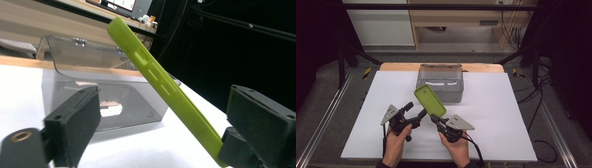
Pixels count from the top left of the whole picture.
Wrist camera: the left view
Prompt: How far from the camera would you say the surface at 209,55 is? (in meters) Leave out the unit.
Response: 1.305

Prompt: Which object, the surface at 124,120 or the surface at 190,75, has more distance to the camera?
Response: surface at 190,75

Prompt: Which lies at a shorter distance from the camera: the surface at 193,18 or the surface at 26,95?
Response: surface at 26,95

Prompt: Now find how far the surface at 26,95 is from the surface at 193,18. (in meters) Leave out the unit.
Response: 1.436

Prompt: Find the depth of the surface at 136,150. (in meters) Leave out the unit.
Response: 0.243

